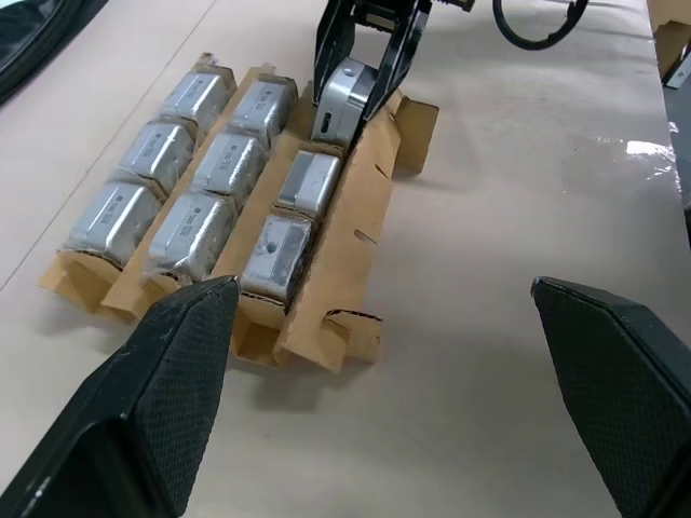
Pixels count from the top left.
1. Distance between pixel (193, 200) and pixel (285, 335) please
Report lengths in cm. Leave out the unit.
8.4
2. Distance between pixel (306, 425) and pixel (388, 131) please
Report lengths in cm. Leave out the unit.
16.5
3. Distance between pixel (202, 208) and pixel (329, 493) please
Report lengths in cm. Leave out the unit.
14.0
